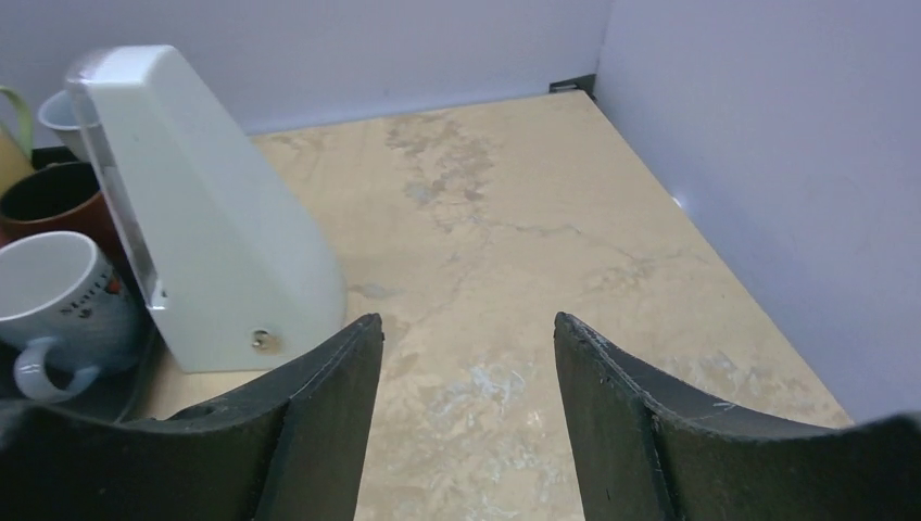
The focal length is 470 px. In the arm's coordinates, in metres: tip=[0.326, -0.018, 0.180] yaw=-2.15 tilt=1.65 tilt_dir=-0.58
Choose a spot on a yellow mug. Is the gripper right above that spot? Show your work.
Yellow mug: at (17, 168)
Where the gripper would land: below the picture
Error right in the picture ≈ -0.357 m
Error up in the picture ≈ 0.236 m
Picture right, in the arm's axes = (cos(yaw), sin(yaw)) = (cos(-2.15), sin(-2.15)) = (-0.547, -0.837)
Picture up, in the arm's axes = (-sin(yaw), cos(yaw)) = (0.837, -0.547)
Move = error right × picture right + error up × picture up = -0.357 × (-0.547, -0.837) + 0.236 × (0.837, -0.547) = (0.393, 0.170) m
Target = tip + move = (0.326, -0.018) + (0.393, 0.170) = (0.719, 0.152) m
Distance to move = √(0.393² + 0.170²) = 0.428 m
Lined up (within 0.02 m)? 0.428 ≥ 0.02, so no
